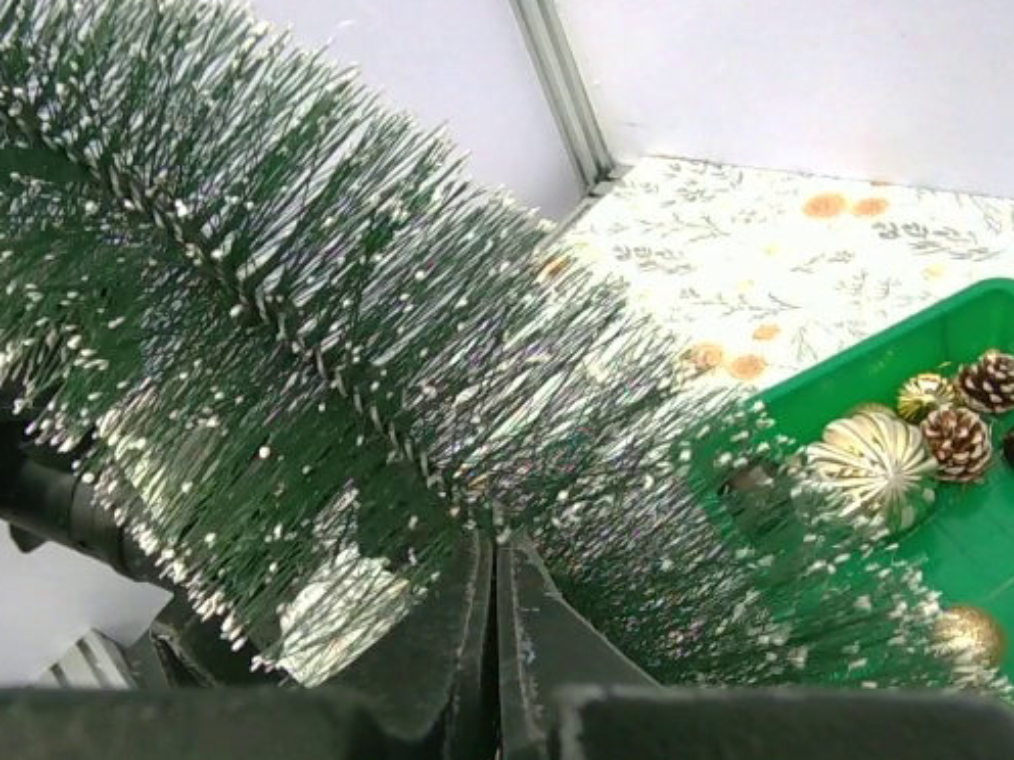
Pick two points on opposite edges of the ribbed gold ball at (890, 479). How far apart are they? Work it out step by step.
True size: about 7.3 cm
Edge pixels: (828, 423), (925, 511)
Apparent size = sqrt((925 - 828)^2 + (511 - 423)^2) = 131 px
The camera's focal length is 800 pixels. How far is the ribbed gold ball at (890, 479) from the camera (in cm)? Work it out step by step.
Distance from the camera = focal length * true size / apparent size = 800 * 7.3 / 131 = 44.6 cm
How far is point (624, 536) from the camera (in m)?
0.144
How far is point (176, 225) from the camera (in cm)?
14.2
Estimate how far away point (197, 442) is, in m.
0.150
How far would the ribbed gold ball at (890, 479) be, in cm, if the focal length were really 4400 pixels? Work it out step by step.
Distance from the camera = focal length * true size / apparent size = 4400 * 7.3 / 131 = 245.2 cm
